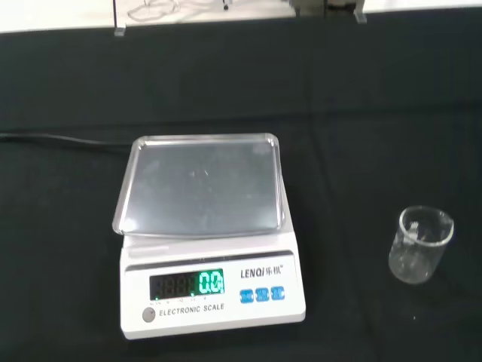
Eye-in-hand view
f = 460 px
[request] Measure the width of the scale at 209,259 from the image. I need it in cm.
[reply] around 18.0 cm
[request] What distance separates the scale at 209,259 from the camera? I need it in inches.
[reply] around 18.8 in
